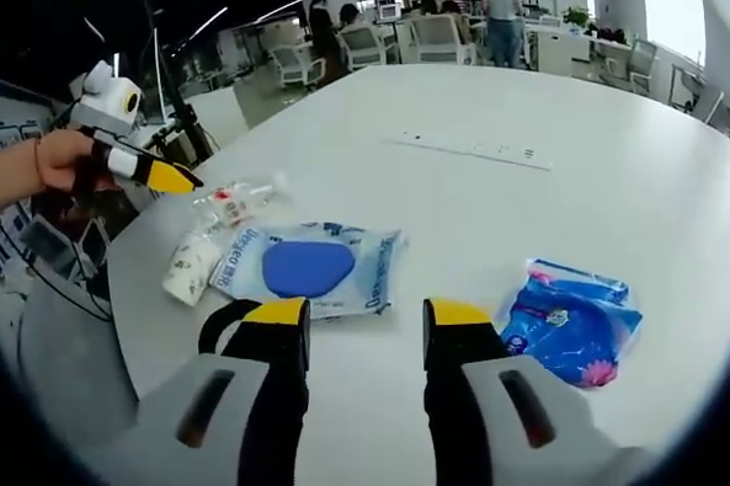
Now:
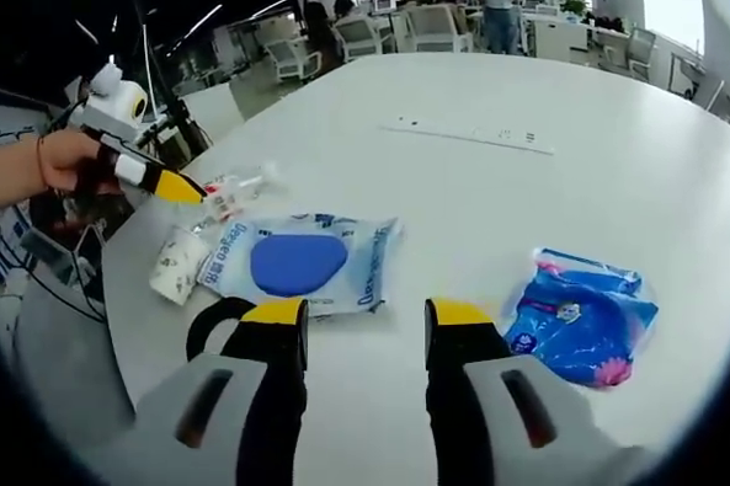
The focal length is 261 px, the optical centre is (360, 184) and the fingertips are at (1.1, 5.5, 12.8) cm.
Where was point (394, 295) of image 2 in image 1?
[398, 298]
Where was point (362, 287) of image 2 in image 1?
[369, 291]
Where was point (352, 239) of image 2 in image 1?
[359, 247]
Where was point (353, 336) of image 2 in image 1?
[358, 337]
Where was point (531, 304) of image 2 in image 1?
[523, 309]
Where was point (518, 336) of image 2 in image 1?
[511, 337]
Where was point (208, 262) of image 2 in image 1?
[220, 266]
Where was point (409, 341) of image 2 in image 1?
[409, 342]
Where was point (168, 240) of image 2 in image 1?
[181, 243]
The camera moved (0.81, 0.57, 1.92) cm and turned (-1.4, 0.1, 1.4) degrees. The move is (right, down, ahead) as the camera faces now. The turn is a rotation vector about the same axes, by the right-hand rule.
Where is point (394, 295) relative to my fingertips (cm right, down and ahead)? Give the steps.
Match in image 1: (398, 298)
Lens distortion: small
With the camera's turn undone = (398, 298) rotated by (1.4, -0.1, -1.4) degrees = (400, 290)
Parallax in x = 400 − 394 = 6 px, too small to triangulate
Estimated depth ≈ 20.3 cm
Right of the camera ≈ 2.9 cm
Down from the camera ≈ 9.3 cm
From the fingertips = (right, down, depth) − fingertips = (2.9, 9.3, 20.3) − (1.1, 5.5, 12.8) = (1.8, 3.8, 7.5) cm
Between the fingers? no
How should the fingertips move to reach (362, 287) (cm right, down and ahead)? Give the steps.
Match in image 1: (369, 291)
Lens distortion: small
With the camera's turn undone = (369, 291) rotated by (1.4, -0.1, -1.4) degrees = (371, 283)
Parallax in x = 371 − 362 = 9 px, too small to triangulate
Estimated depth ≈ 20.0 cm
Right of the camera ≈ 0.2 cm
Down from the camera ≈ 8.4 cm
From the fingertips = (right, down, depth) − fingertips = (0.2, 8.4, 20.0) − (1.1, 5.5, 12.8) = (-0.9, 2.9, 7.2) cm
Between the fingers? no
